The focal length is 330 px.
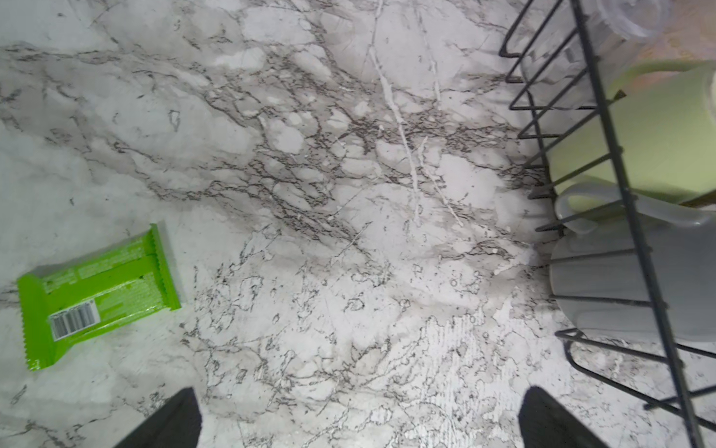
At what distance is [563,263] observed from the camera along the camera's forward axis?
0.258 m

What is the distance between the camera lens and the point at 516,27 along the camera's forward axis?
313 mm

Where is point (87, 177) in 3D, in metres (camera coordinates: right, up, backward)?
(-0.185, 0.029, -0.221)

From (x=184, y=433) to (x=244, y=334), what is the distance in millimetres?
136

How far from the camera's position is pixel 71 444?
193 mm

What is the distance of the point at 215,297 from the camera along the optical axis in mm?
225

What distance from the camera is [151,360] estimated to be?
0.687ft

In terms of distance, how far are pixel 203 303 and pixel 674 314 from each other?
0.298 m

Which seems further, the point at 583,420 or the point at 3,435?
the point at 583,420

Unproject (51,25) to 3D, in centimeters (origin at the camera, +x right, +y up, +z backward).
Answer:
(-22.2, 13.4, -23.4)

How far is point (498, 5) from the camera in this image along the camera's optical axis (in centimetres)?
33.4

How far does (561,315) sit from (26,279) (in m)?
0.388

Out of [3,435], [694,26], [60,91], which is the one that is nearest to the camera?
[3,435]

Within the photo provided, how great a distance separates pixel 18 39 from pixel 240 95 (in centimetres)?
15.2

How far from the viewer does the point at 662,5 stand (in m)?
0.233

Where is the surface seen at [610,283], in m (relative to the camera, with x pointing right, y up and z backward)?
(0.174, -0.038, -0.226)

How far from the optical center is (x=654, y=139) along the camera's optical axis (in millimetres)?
203

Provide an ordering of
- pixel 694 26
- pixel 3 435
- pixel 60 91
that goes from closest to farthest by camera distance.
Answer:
pixel 3 435, pixel 60 91, pixel 694 26

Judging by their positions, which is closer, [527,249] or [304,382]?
[304,382]

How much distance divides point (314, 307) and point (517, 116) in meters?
0.251

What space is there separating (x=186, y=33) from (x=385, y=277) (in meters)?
0.238

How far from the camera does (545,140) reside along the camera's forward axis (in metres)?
0.310

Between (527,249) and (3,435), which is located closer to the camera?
(3,435)
